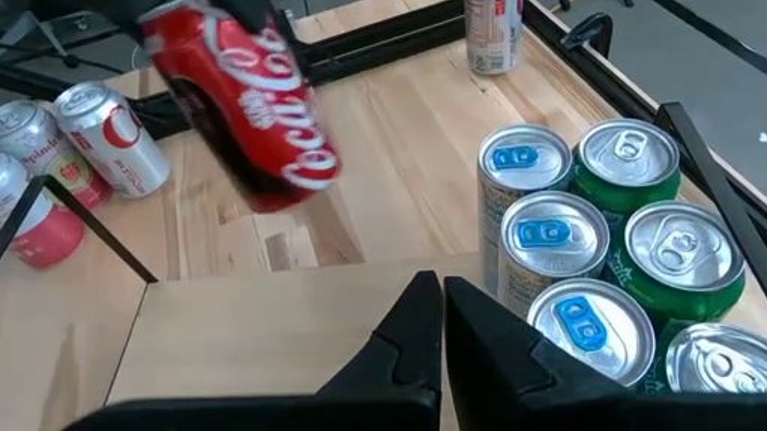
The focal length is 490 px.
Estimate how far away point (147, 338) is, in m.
0.387
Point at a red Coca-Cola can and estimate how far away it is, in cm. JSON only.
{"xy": [227, 68], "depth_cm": 23.6}
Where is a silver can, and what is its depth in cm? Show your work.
Position in the image: (101, 125)
Endpoints: (88, 159), (137, 117)
Size in the image = √((137 - 88)² + (159 - 117)²) = 65 px
Real size ≈ 6.5 cm
Distance = focal length · real size / size in the image = 490 · 6.5 / 65 = 49.0 cm
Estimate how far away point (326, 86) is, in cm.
64.5
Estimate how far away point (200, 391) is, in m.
0.354
